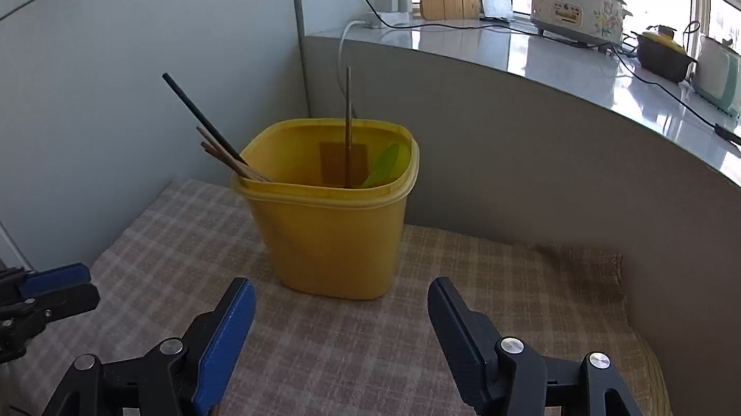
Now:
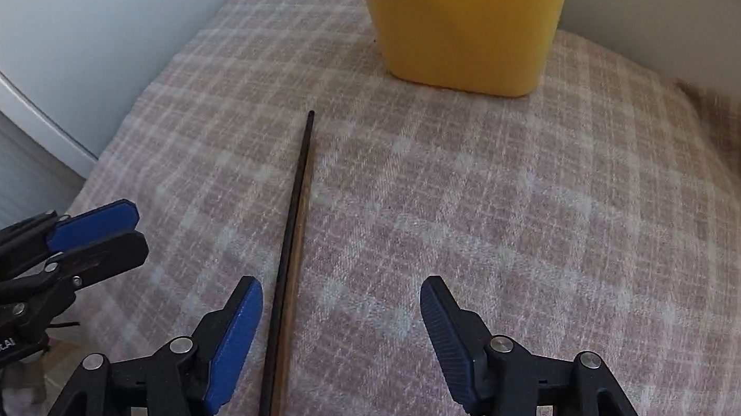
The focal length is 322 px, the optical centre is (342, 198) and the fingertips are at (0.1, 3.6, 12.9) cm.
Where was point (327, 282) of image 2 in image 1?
out of view
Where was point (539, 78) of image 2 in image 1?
[394, 280]
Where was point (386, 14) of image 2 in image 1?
[277, 252]
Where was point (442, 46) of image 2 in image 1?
[312, 272]
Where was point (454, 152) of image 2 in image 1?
[320, 344]
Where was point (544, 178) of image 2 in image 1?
[383, 358]
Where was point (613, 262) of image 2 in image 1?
[438, 410]
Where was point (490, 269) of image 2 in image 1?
out of view
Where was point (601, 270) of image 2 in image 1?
out of view
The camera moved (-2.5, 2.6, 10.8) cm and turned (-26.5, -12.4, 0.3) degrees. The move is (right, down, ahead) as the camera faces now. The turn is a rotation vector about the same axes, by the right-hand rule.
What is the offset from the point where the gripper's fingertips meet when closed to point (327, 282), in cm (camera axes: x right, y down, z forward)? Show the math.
Same point in image 1: out of view, so can't triangulate
Depth by eye ≈ 16.6 cm
Right of the camera = (x - centre x) * depth / focal length = (327 - 342) * 16.6 / 322 = -0.8 cm
Down from the camera = (y - centre y) * depth / focal length = (282 - 198) * 16.6 / 322 = 4.3 cm
From the fingertips = (right, down, depth) - fingertips = (-0.8, 4.3, 16.6) - (0.1, 3.6, 12.9) = (-0.9, 0.7, 3.7) cm
Between the fingers? no
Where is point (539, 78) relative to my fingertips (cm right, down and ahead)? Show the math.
Same point in image 1: (394, 280)
Lens distortion: too large to triangulate
Depth by eye ≈ 18.0 cm
Right of the camera ≈ 13.5 cm
Down from the camera ≈ -8.3 cm
From the fingertips = (right, down, depth) - fingertips = (13.5, -8.3, 18.0) - (0.1, 3.6, 12.9) = (13.4, -11.9, 5.1) cm
Between the fingers? no
